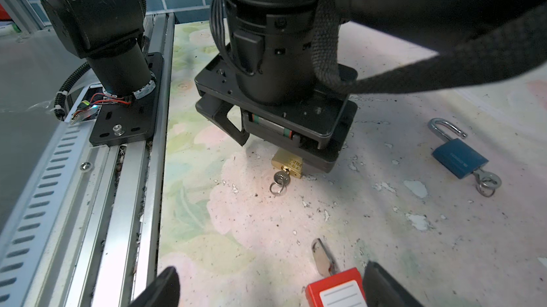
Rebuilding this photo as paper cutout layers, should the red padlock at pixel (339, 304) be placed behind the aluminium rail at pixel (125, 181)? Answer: no
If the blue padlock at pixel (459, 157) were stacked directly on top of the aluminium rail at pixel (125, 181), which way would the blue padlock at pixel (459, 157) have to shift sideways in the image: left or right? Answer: left
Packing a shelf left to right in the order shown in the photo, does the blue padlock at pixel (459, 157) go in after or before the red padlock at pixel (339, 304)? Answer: after
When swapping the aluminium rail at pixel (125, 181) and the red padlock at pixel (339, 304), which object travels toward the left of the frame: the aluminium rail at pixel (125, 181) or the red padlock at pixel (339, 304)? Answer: the red padlock
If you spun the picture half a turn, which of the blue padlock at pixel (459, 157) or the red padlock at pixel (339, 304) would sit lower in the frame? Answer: the blue padlock
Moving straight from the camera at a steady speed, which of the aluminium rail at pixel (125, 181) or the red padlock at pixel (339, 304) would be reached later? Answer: the aluminium rail
